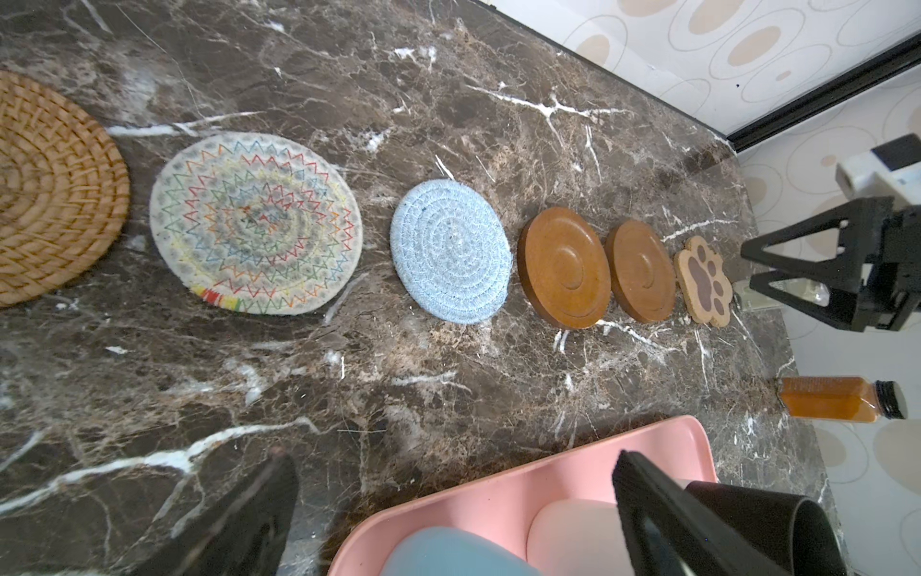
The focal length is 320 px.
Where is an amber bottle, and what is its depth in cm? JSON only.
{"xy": [826, 390], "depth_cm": 42.9}
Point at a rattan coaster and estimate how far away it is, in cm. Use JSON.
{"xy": [254, 210], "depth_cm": 18.6}
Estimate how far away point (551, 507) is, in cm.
23.6
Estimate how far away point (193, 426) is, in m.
0.159
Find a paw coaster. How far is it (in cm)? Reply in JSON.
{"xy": [705, 284], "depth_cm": 42.4}
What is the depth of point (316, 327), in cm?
19.5
